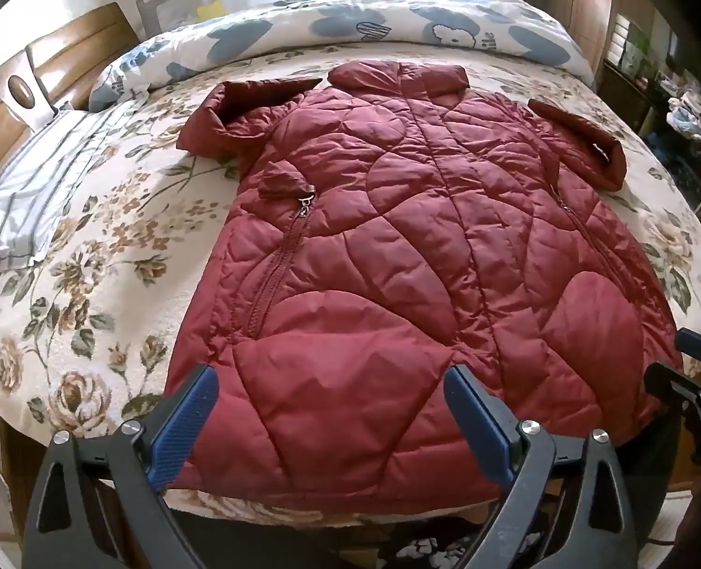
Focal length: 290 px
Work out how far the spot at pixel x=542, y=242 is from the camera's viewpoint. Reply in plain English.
By my estimate, the spot at pixel x=542, y=242 is 22.7 cm from the camera.

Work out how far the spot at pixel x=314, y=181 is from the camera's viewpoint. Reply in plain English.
By my estimate, the spot at pixel x=314, y=181 is 29.1 cm from the camera.

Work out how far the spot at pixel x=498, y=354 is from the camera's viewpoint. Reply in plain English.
By my estimate, the spot at pixel x=498, y=354 is 18.3 cm from the camera.

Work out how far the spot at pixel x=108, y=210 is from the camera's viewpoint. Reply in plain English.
By my estimate, the spot at pixel x=108, y=210 is 36.2 cm from the camera.

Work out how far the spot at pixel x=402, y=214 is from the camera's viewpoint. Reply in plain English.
By my estimate, the spot at pixel x=402, y=214 is 25.4 cm from the camera.

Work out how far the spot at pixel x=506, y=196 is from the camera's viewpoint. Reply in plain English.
By my estimate, the spot at pixel x=506, y=196 is 26.8 cm from the camera.

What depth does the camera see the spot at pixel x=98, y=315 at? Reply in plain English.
The depth at the spot at pixel x=98, y=315 is 25.7 cm.

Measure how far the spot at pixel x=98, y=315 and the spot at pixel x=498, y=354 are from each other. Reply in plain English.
The straight-line distance between the spot at pixel x=98, y=315 and the spot at pixel x=498, y=354 is 43.1 cm.

